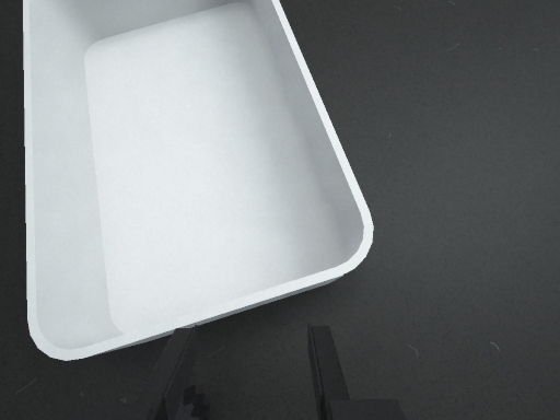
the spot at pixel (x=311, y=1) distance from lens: 238 millimeters
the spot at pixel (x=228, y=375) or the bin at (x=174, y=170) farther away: The bin at (x=174, y=170)
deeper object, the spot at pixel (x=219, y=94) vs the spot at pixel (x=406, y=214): The spot at pixel (x=219, y=94)
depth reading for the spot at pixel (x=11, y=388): 160 millimeters
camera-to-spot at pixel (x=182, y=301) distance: 166 millimeters
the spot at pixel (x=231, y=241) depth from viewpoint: 176 millimeters
